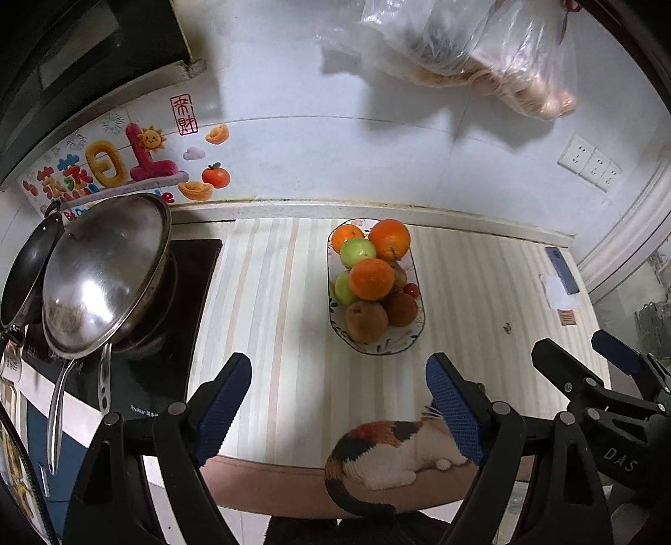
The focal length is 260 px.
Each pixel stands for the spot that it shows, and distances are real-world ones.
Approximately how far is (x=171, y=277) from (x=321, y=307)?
26.7 centimetres

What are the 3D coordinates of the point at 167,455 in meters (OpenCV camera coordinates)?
(-0.048, 0.049, 0.049)

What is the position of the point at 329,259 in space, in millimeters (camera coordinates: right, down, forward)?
(-13, -43, 456)

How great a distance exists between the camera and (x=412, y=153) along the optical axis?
1.315 feet

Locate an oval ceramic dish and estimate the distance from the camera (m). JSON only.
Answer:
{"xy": [380, 346], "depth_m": 0.387}

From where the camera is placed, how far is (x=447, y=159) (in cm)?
40.5

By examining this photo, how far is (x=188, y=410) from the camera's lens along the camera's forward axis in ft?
0.228

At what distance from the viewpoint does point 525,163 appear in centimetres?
37.6

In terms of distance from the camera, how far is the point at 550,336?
418 millimetres

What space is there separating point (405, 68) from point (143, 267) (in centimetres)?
43.5

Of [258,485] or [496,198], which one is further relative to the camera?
[496,198]

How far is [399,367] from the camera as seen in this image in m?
0.386

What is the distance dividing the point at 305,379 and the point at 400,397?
0.487 feet

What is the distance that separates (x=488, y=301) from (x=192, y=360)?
0.562 m

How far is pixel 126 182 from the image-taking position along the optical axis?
0.404m

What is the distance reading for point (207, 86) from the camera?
0.272 metres

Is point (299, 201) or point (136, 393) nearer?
point (136, 393)

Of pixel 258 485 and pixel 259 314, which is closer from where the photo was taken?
pixel 258 485
